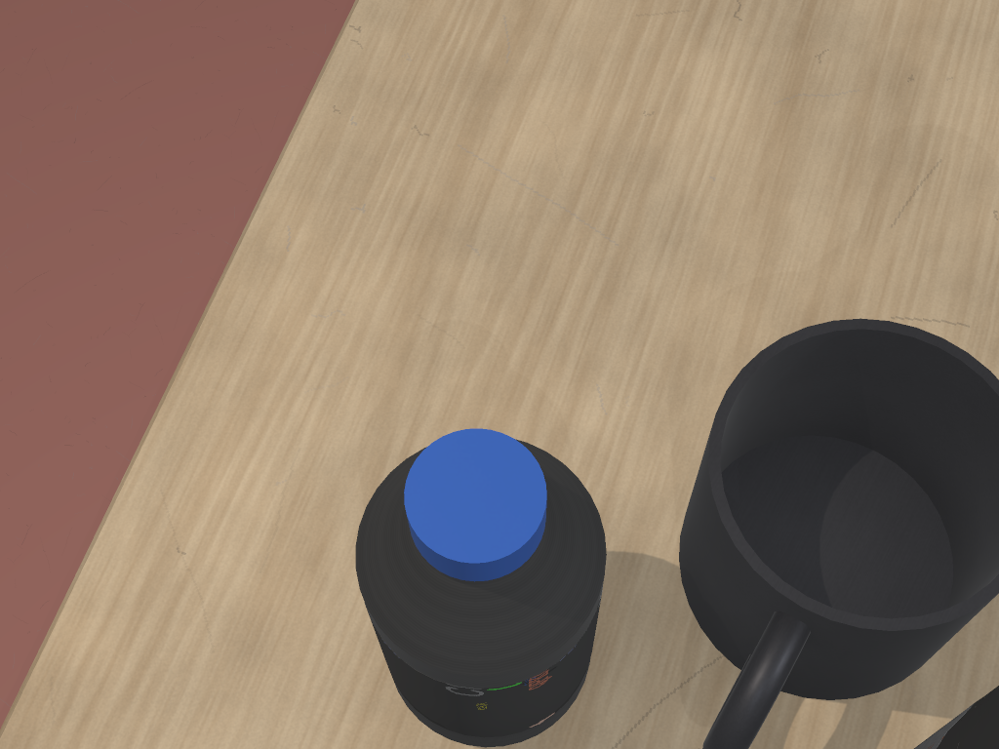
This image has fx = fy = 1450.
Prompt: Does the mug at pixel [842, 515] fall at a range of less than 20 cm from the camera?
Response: nope

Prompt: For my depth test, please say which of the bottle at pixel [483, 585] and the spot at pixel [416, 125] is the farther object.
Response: the spot at pixel [416, 125]

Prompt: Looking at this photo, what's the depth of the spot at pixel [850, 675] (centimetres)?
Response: 38.4 cm

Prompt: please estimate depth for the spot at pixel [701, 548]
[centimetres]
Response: 38.6 cm

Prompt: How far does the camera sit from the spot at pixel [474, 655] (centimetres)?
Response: 32.5 cm

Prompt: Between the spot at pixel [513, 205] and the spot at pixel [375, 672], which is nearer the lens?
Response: the spot at pixel [375, 672]

